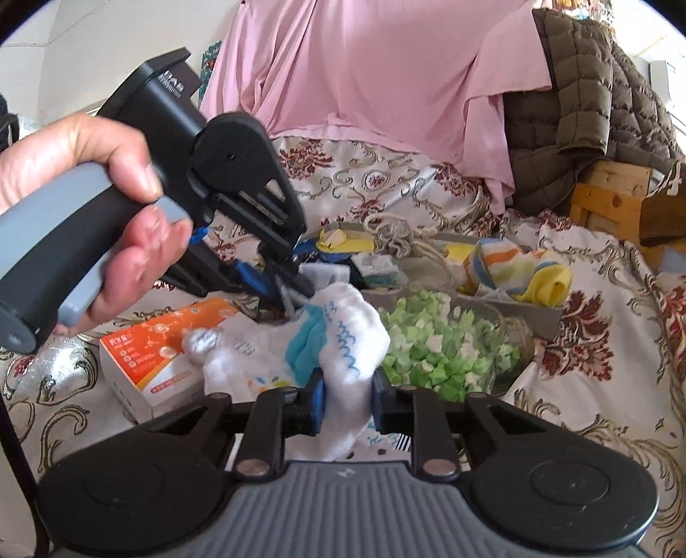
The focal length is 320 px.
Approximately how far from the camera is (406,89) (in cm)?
88.3

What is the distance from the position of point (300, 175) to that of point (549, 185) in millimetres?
579

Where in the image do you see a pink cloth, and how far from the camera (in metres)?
[377, 73], 0.873 metres

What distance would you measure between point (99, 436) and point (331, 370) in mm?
166

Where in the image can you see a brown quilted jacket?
(596, 107)

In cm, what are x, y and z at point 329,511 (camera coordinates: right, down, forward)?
(-0.3, 3.6, 4.5)

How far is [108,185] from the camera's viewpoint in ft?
0.31

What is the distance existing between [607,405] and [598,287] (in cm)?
17.5

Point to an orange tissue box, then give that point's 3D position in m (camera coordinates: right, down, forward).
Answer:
(159, 348), at (-0.130, 0.034, 0.192)

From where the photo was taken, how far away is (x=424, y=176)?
2.073 ft

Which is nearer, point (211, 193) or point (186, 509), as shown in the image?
point (186, 509)

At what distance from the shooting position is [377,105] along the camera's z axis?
2.999ft

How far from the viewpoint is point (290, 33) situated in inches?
33.68

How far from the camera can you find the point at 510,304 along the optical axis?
0.872 ft

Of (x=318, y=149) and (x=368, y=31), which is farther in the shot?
(x=368, y=31)

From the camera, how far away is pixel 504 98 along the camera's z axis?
2.067 feet

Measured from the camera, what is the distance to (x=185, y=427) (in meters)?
0.07

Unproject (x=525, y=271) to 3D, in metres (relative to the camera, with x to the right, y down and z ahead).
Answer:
(0.173, -0.026, 0.274)

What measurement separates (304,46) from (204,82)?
18.05 inches
